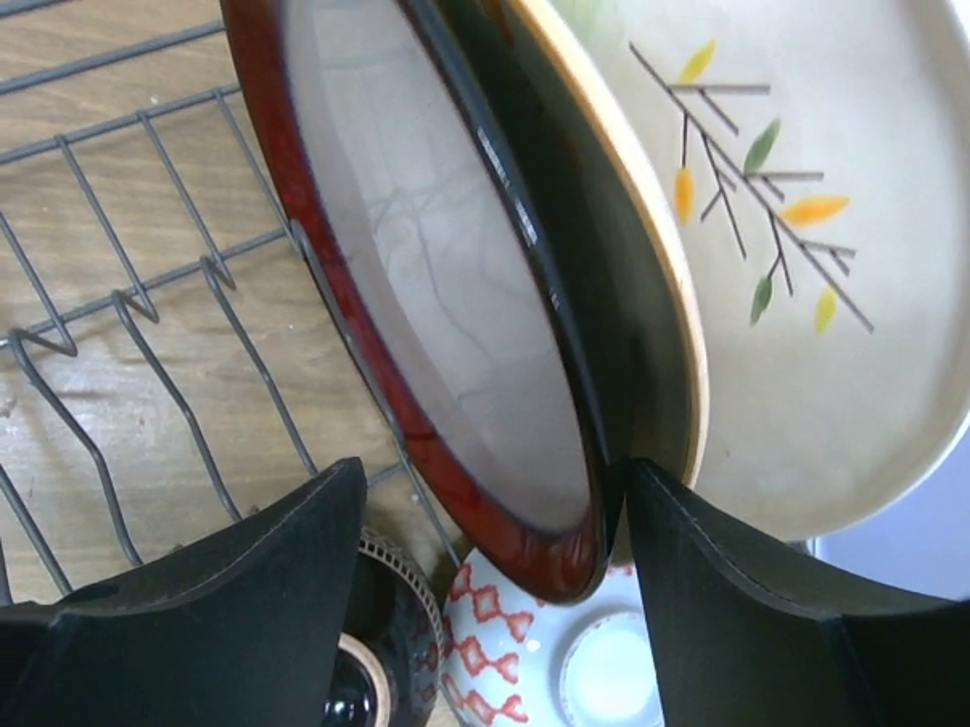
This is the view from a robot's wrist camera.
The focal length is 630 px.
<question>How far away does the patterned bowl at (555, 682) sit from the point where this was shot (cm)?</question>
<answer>About 23.0 cm.</answer>
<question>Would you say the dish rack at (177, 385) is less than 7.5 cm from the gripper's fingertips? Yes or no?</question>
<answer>No.</answer>
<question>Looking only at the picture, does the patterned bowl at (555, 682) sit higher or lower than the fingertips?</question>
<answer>Lower.</answer>
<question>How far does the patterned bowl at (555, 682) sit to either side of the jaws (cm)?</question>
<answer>Right by 1.9 cm.</answer>
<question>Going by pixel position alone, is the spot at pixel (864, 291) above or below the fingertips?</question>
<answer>Above.</answer>
